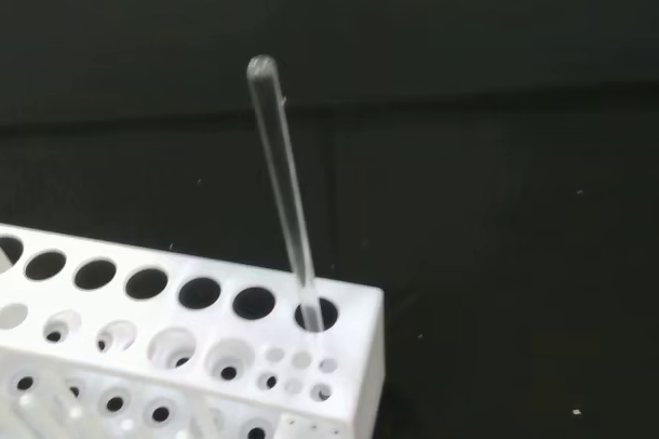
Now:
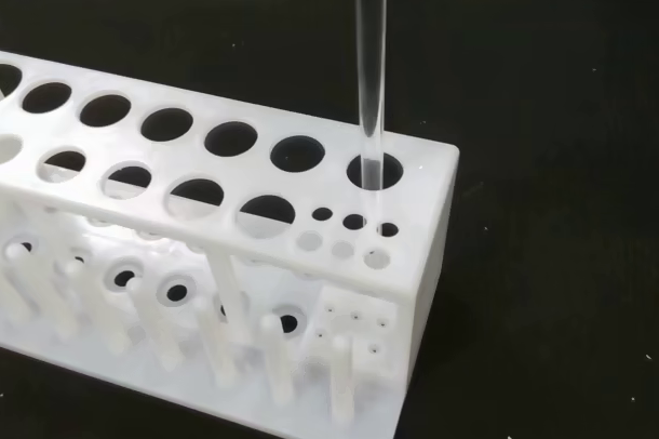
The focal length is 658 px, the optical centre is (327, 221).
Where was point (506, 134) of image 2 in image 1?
[433, 248]
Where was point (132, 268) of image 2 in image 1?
[121, 394]
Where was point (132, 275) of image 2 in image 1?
[121, 401]
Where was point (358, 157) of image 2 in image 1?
[299, 305]
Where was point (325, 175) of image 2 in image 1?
[277, 321]
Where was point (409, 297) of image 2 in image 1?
[348, 424]
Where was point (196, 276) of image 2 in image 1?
[176, 399]
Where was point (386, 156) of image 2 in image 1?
[323, 302]
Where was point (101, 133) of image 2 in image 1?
[92, 295]
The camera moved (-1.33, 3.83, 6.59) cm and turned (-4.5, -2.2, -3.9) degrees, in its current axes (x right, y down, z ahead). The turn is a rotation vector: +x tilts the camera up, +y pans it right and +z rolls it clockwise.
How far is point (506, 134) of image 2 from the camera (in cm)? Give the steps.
Same point in image 1: (433, 248)
Lens distortion: small
Without the rotation = (433, 248) rotated by (4.5, 2.2, 3.9) degrees = (459, 204)
Shift in y = 204 - 134 = 70 px
Pixels from centre = 204 - 221 = -17 px
Depth = (focal length · move down - pixels from centre · move ahead) / shift = (658 · 3.83 - (-17) · 6.59) / 70 = (2520.14 - (-112.03)) / 70 = 2632.17 / 70 = 37.6 cm
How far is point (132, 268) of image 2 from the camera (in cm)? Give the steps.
Same point in image 1: (121, 394)
Lens distortion: small
Without the rotation = (121, 394) rotated by (4.5, 2.2, 3.9) degrees = (142, 325)
Shift in y = 325 - 268 = 57 px
Pixels from centre = 325 - 221 = 104 px
Depth = (focal length · move down - pixels from centre · move ahead) / shift = (658 · 3.83 - 104 · 6.59) / 57 = (2520.14 - 685.36) / 57 = 1834.78 / 57 = 32.2 cm
